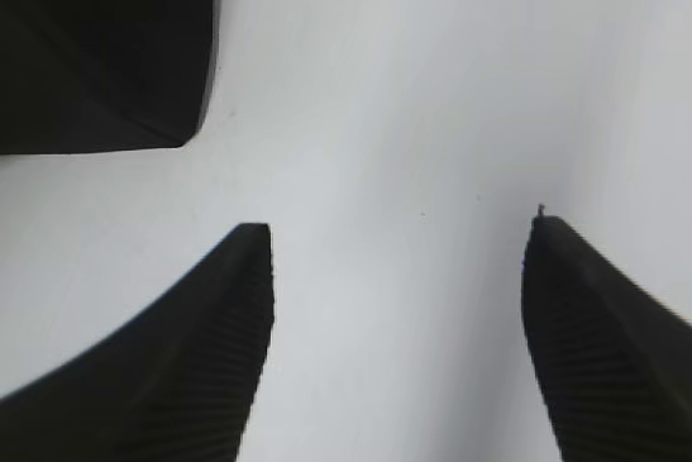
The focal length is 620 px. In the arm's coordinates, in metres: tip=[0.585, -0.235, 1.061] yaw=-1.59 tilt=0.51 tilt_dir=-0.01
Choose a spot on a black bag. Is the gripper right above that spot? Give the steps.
Black bag: pixel (95, 13)
Spot straight below the gripper: (395, 215)
Error right in the image ≈ -0.133 m
Error up in the image ≈ 0.094 m
Image right, in the arm's axes = (cos(yaw), sin(yaw)) = (cos(-1.59), sin(-1.59)) = (-0.019, -1.000)
Image up, in the arm's axes = (-sin(yaw), cos(yaw)) = (1.000, -0.019)
Move = error right * image right + error up * image up = -0.133 * (-0.019, -1.000) + 0.094 * (1.000, -0.019) = (0.097, 0.131) m
Target = tip + move = (0.585, -0.235) + (0.097, 0.131) = (0.682, -0.104) m
Length of the move = sqrt(0.097^2 + 0.131^2) = 0.163 m
Lined up (within 0.02 m)? 0.163 >= 0.02, so no
